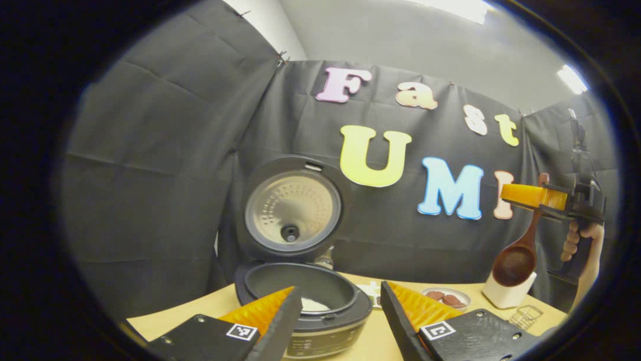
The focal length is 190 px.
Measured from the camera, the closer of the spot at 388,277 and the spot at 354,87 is the spot at 388,277.
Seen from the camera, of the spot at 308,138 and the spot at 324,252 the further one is the spot at 308,138.
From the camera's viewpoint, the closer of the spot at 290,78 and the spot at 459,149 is the spot at 459,149.
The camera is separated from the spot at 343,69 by 115.3 cm.
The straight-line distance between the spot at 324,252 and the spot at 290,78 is 129.8 cm.
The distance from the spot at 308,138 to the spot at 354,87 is 51.1 cm.
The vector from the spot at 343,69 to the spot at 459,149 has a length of 101.0 cm.
